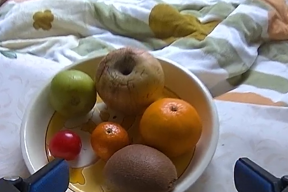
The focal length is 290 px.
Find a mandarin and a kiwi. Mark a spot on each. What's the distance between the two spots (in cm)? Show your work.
Mandarin: at (111, 140), depth ≈ 26.3 cm
Kiwi: at (140, 171), depth ≈ 22.7 cm
Gap in the image plane ≈ 3.4 cm
Depth gap = 26.3 − 22.7 = 3.6 cm
Total distance = √(gap in the image plane² + depth gap²) = √(3.4² + 3.6²) = 5.0 cm
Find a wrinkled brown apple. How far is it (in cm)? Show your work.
Position in the image: (130, 81)
Opposite edges: (103, 101), (156, 58)
Span in pixels = √((156 − 103)² + (101 − 58)²) = 68 px
True span ≈ 6.8 cm
Distance from the camera = focal length × true span ÷ span in pixels = 290 × 6.8 ÷ 68 = 29.0 cm
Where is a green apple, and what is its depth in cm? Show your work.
Position in the image: (72, 92)
Opposite edges: (50, 81), (94, 106)
Span in pixels = √((94 − 50)² + (106 − 81)²) = 51 px
True span ≈ 5.4 cm
Distance from the camera = focal length × true span ÷ span in pixels = 290 × 5.4 ÷ 51 = 30.7 cm
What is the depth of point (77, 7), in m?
0.75
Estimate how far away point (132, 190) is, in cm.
22.6
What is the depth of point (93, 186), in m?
0.26
